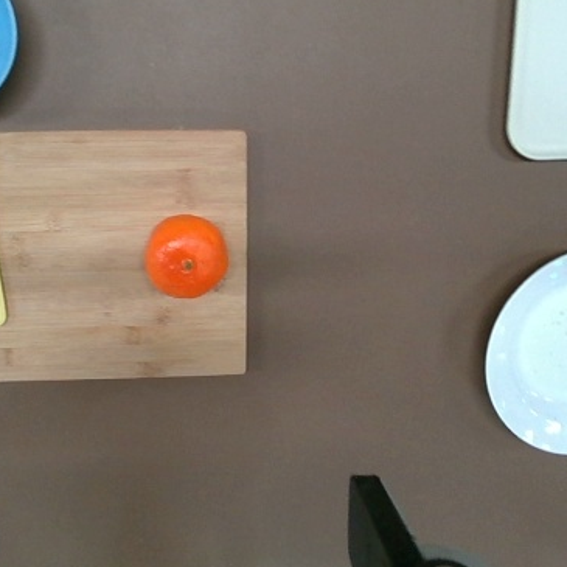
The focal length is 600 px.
### If the robot shifts sideways to the camera's right, does it go away from or toward the orange located at (x=187, y=247)?
A: away from B: toward
A

### In a per-half count of items, which half's total, left or right, does the orange located at (x=187, y=247) add to?
A: right B: left
B

### After the wrist spins the camera 180 degrees about its viewing axis, where does the cutting board located at (x=80, y=196) appear, left or right?
A: right B: left
A

